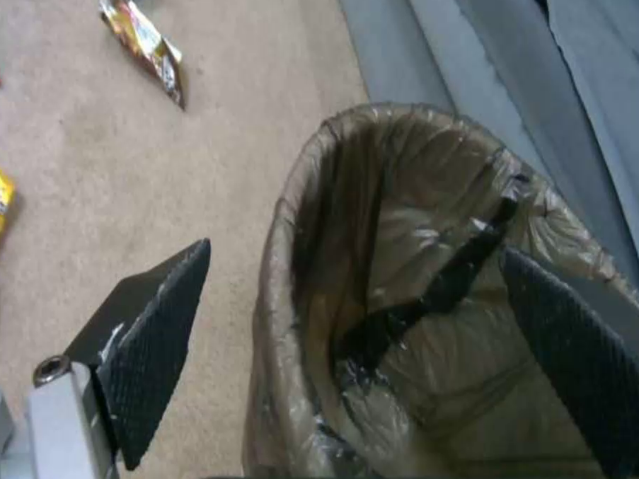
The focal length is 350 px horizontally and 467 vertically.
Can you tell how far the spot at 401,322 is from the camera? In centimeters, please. Approx. 32.1 cm
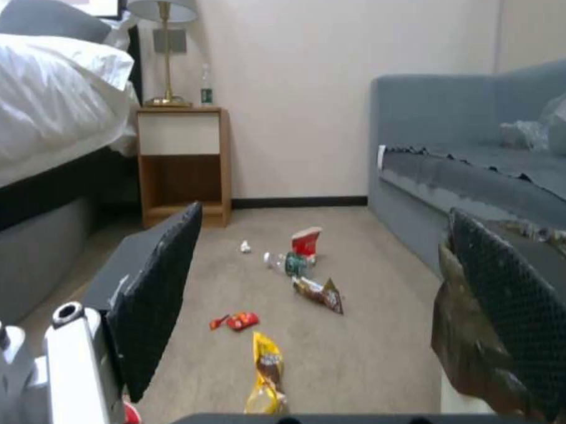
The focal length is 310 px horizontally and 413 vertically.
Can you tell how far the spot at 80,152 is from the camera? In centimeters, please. Approx. 100.3 cm
